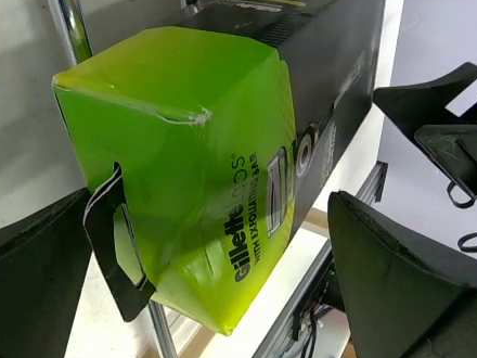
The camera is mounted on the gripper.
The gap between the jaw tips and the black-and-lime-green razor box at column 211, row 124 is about 5 centimetres.
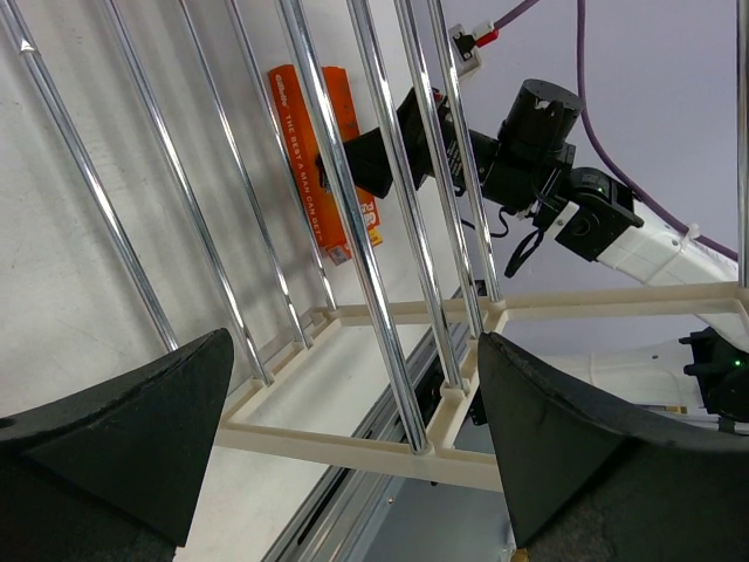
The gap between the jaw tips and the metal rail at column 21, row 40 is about 27 centimetres.
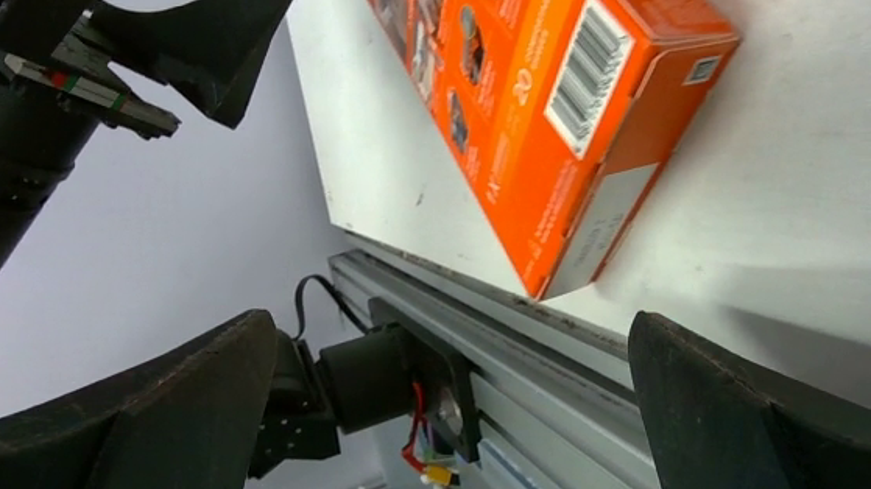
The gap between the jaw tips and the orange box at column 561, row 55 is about 7 centimetres.
